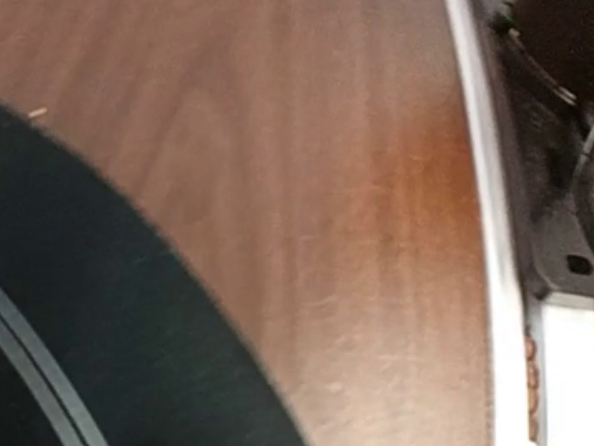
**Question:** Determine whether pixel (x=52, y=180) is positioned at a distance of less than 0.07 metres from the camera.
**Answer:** No.

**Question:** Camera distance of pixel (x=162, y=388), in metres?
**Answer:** Around 0.128 metres.

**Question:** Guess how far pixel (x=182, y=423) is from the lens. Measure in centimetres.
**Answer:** Around 12.5 centimetres.

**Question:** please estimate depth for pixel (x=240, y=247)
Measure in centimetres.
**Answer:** Around 15.2 centimetres.

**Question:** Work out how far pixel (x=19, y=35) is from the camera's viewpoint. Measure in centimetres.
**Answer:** Around 17.8 centimetres.

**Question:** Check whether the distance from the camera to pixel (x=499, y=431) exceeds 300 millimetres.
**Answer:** No.

